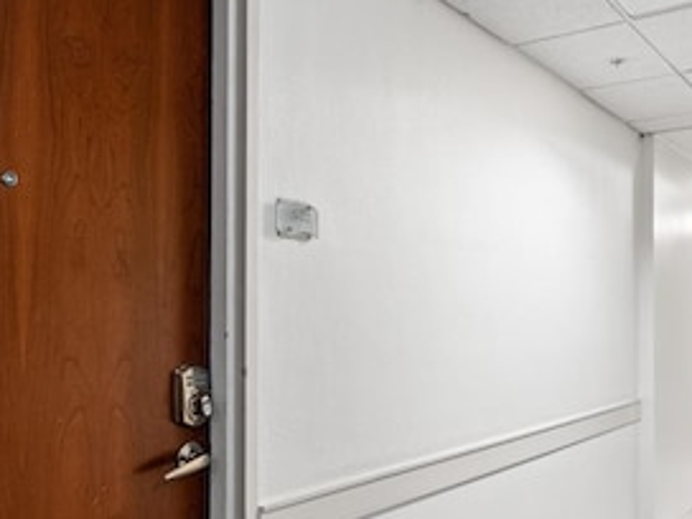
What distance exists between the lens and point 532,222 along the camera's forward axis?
324cm

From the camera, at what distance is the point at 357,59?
7.48ft

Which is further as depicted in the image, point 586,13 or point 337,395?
point 586,13

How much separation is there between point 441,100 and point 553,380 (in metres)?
1.43

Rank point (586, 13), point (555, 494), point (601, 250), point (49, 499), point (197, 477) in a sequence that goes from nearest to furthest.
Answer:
point (49, 499) → point (197, 477) → point (586, 13) → point (555, 494) → point (601, 250)

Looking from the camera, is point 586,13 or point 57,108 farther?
point 586,13

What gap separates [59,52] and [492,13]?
170cm

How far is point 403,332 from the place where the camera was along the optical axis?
240 cm

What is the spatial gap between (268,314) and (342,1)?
0.96 m

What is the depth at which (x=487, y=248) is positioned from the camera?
289 centimetres

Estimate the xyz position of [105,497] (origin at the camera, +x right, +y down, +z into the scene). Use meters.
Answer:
(-0.53, 0.53, 1.63)

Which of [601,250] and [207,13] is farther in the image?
[601,250]

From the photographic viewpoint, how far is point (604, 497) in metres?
3.88

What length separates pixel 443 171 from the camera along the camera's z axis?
264 centimetres

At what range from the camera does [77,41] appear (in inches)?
65.4

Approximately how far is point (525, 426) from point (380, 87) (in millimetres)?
1578

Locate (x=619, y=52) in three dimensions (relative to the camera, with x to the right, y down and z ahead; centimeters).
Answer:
(114, -85, 318)

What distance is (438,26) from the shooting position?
8.78 ft

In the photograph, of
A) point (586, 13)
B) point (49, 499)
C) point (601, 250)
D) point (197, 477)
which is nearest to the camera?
point (49, 499)

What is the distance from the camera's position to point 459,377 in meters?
2.67

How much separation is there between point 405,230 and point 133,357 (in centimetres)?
104

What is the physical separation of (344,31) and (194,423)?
1202 millimetres

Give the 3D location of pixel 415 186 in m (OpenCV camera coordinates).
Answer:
(0.23, -0.23, 2.49)
